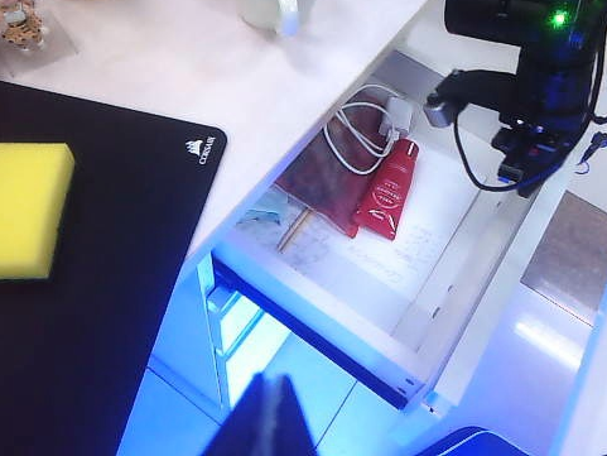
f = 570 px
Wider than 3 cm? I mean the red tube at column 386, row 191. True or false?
true
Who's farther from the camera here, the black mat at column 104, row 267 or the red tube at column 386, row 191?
red tube
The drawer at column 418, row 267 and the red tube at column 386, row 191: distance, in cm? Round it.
9
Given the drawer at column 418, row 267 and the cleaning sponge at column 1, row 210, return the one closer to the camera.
cleaning sponge
